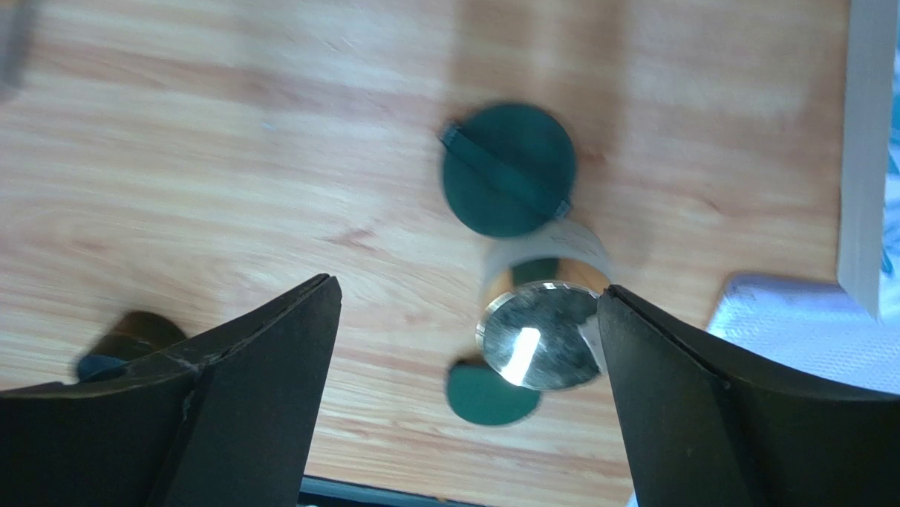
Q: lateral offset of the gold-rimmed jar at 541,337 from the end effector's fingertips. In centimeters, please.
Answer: It's 2.8 centimeters right.
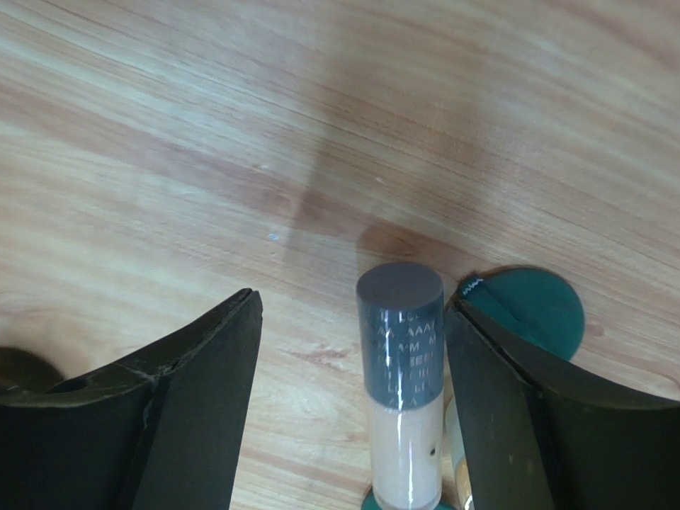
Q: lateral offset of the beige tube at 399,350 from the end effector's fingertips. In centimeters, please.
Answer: It's 1.6 centimeters right.
